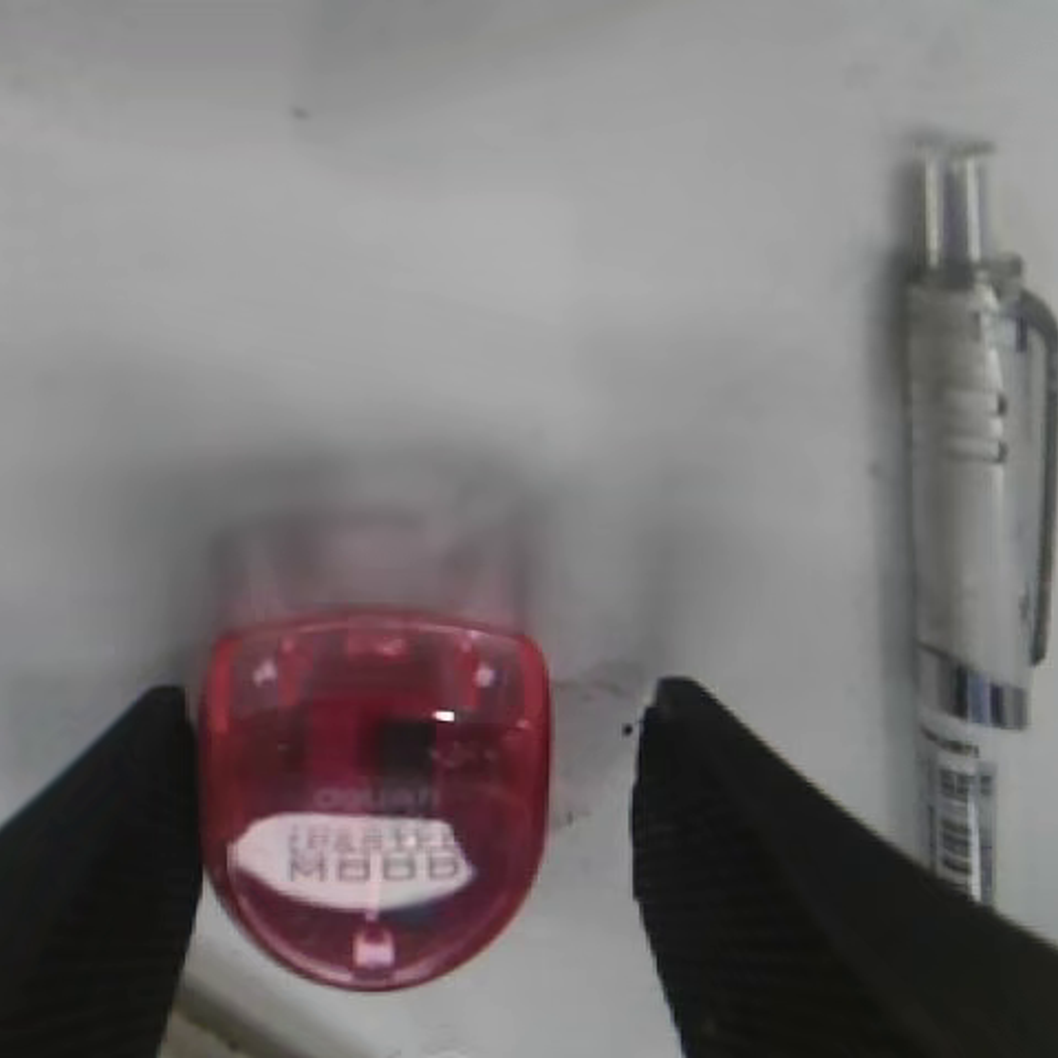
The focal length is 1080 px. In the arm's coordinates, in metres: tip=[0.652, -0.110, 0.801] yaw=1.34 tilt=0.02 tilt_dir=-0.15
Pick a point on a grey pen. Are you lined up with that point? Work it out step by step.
Grey pen: at (984, 340)
Where the gripper would land: (412, 714)
Gap right in the image ≈ 0.056 m
Gap up in the image ≈ 0.042 m
Image right, in the arm's axes = (cos(yaw), sin(yaw)) = (cos(1.34), sin(1.34)) = (0.229, 0.973)
Image up, in the arm's axes = (-sin(yaw), cos(yaw)) = (-0.973, 0.229)
Move = gap right · image right + gap up · image up = 0.056 · (0.229, 0.973) + 0.042 · (-0.973, 0.229) = (-0.028, 0.064) m
New position = tip + move = (0.652, -0.110) + (-0.028, 0.064) = (0.624, -0.046) m
Length of the move = √((-0.028)² + 0.064²) = 0.070 m
Lined up (within 0.02 m)? 0.070 ≥ 0.02, so no
